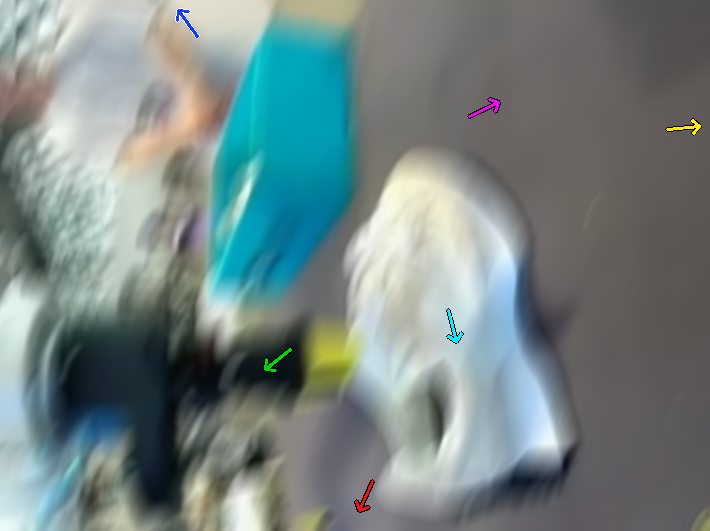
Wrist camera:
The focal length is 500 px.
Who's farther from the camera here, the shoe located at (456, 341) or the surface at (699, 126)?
shoe located at (456, 341)

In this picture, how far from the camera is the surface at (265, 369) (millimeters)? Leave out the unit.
282

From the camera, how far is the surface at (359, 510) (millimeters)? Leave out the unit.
628

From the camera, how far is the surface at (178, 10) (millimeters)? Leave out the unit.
5493

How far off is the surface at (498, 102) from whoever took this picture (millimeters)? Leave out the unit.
398

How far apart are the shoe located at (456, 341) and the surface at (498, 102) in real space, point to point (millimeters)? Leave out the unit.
217

